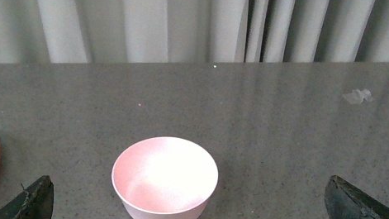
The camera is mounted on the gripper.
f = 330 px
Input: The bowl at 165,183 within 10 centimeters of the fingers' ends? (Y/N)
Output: N
